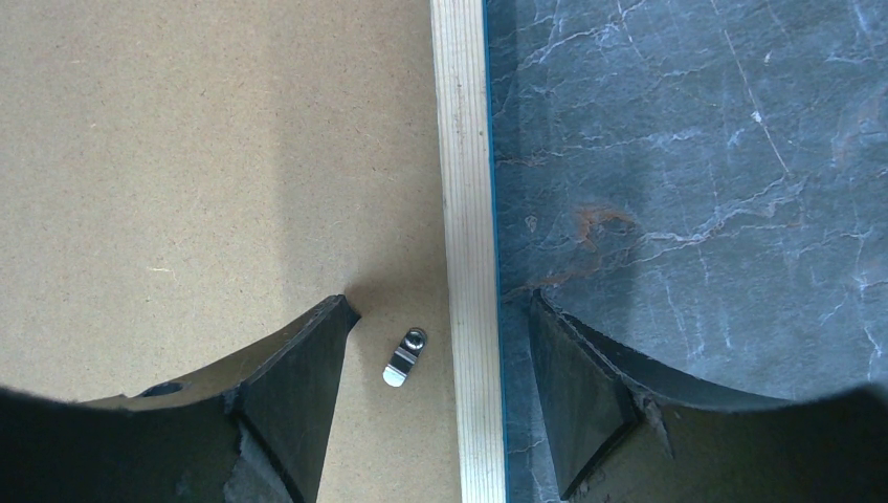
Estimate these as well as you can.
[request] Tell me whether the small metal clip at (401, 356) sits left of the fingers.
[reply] yes
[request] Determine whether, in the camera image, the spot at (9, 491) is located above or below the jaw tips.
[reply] below
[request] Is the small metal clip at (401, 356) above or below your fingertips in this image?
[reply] below
